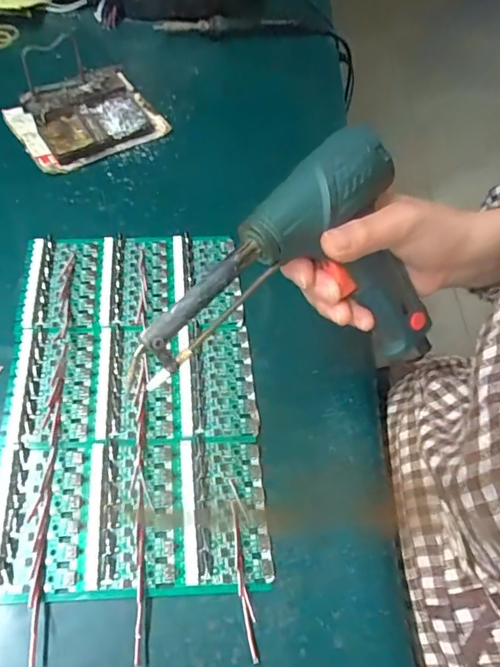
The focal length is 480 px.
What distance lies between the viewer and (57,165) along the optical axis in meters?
0.495

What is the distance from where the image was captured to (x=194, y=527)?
12.05 inches

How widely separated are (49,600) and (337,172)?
30.2cm

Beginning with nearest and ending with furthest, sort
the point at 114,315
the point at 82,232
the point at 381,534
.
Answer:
the point at 381,534 < the point at 114,315 < the point at 82,232

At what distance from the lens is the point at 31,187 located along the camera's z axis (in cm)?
47.4

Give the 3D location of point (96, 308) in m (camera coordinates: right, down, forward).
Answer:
(-0.132, -0.020, 0.399)

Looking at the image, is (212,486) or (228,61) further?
(228,61)

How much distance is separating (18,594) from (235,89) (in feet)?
1.913

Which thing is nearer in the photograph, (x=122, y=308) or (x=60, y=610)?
(x=60, y=610)

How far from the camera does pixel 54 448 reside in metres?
0.326

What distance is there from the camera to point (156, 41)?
2.080ft

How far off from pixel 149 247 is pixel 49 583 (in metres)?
0.294

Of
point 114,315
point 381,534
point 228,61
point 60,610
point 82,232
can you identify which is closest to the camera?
point 60,610

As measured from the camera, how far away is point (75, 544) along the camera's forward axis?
291mm

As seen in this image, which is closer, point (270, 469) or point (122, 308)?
point (270, 469)

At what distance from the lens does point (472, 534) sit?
0.271 meters

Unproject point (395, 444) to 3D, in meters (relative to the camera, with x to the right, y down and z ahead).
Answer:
(0.114, 0.091, 0.397)

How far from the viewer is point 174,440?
13.41 inches

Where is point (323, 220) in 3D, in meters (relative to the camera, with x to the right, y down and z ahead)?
(0.037, -0.060, 0.275)

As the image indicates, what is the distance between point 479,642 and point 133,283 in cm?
36.7

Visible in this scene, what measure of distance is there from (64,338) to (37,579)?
185 mm

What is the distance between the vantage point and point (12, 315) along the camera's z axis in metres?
0.385

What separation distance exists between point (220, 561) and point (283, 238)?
20.4 cm
